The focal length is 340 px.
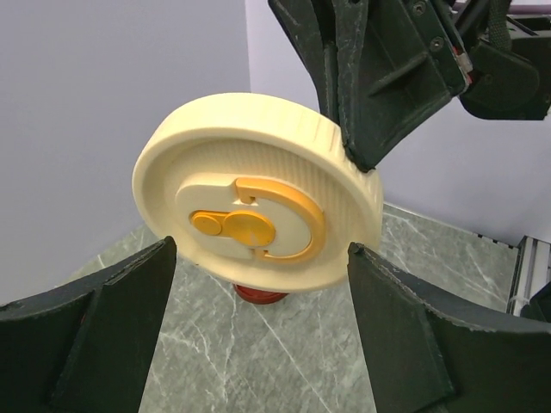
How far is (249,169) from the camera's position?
5.25 inches

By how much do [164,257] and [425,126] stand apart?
687 mm

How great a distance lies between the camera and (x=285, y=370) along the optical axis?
0.501 m

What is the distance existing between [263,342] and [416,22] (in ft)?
1.610

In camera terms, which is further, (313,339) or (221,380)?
(313,339)

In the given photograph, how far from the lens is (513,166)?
2.095 feet

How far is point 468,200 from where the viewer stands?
0.726 m

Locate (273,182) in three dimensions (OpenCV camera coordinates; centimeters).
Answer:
(0.0, -1.0, 13.3)

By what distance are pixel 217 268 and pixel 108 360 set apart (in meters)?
0.098

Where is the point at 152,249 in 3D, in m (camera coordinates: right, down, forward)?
(-0.046, 0.016, 0.128)

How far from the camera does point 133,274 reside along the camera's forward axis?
0.348 ft

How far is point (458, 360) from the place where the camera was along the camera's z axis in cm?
6.0

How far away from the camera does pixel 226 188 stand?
13.7 cm

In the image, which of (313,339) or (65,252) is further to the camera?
(65,252)

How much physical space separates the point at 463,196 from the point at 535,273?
7.70 inches

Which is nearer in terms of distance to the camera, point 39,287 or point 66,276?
point 39,287

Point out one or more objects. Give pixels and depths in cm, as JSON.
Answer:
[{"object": "cream lid", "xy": [258, 214], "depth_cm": 14.5}]

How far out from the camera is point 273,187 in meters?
0.133
